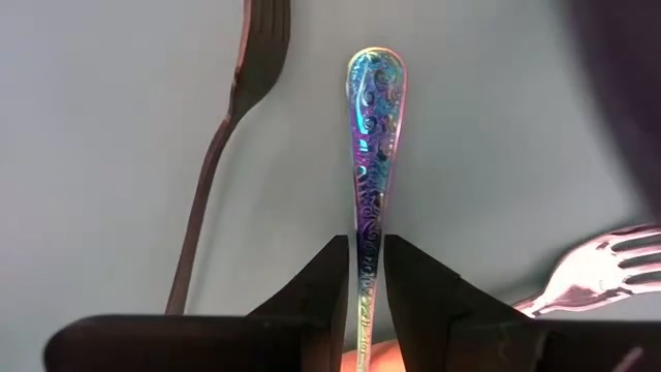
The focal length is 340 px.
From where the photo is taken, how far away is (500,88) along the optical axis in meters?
0.090

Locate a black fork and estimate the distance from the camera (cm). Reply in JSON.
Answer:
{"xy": [261, 60], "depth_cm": 9.0}

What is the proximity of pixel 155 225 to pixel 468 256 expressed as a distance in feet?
0.353

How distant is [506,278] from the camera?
0.106 m

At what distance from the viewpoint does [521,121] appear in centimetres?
9.2

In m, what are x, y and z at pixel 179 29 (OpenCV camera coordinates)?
(-0.045, -0.047, 0.097)

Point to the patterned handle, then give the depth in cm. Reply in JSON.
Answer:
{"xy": [368, 253], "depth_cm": 10.8}

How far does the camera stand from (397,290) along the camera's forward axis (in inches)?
3.43

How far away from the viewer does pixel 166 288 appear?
0.127m

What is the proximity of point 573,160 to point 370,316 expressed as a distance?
0.078 meters

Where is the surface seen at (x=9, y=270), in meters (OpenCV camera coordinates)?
(-0.132, 0.033, 0.135)

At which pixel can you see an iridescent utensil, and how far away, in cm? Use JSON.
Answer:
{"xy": [373, 134], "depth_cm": 9.8}

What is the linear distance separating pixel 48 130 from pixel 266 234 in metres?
0.083

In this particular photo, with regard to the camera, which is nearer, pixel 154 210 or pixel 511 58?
pixel 511 58

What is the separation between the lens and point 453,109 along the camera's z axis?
0.306 ft

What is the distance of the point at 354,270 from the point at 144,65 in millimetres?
93

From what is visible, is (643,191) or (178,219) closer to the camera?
(643,191)

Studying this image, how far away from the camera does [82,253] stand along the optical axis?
12.8 centimetres

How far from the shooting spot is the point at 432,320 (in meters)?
0.066
